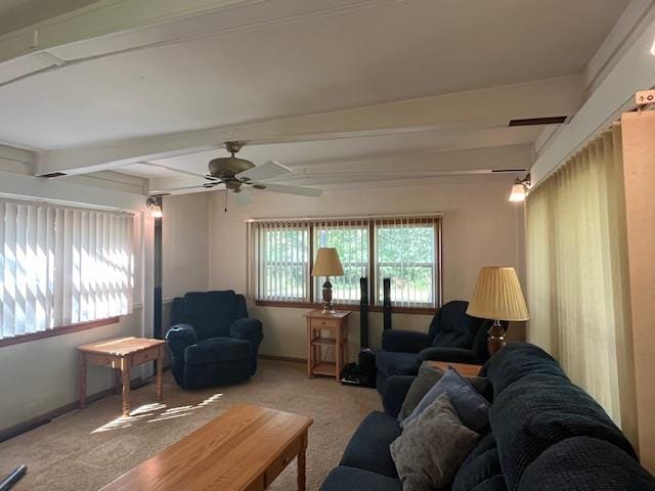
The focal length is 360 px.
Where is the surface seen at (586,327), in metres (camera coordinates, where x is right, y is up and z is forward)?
(1.15, -0.37, 1.60)

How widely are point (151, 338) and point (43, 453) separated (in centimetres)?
164

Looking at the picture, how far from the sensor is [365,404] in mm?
3508

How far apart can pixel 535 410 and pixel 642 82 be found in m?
1.09

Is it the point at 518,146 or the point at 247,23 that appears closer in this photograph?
the point at 247,23

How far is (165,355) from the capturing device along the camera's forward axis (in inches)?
181

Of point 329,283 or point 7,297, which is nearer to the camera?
point 7,297

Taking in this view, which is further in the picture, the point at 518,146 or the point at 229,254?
the point at 229,254

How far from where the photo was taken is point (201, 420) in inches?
124

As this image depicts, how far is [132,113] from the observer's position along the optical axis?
220cm

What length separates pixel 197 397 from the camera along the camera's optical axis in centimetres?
370

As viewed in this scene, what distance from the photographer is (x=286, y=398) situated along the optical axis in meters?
3.67

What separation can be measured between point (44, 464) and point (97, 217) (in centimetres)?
224

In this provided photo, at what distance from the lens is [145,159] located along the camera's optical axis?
8.96 feet

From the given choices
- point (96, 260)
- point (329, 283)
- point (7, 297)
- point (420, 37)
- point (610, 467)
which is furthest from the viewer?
point (329, 283)

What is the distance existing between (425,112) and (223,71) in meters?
1.08

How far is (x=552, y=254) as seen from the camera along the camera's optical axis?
212 centimetres

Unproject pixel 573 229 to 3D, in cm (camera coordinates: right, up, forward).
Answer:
(118, 8, 173)

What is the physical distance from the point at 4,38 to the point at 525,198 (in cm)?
316

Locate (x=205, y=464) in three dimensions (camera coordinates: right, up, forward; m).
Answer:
(-0.59, -1.07, 1.76)

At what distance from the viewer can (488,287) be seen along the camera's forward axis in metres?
2.29

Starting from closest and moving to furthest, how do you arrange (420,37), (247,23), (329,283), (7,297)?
1. (247,23)
2. (420,37)
3. (7,297)
4. (329,283)

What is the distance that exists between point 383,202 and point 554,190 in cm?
256
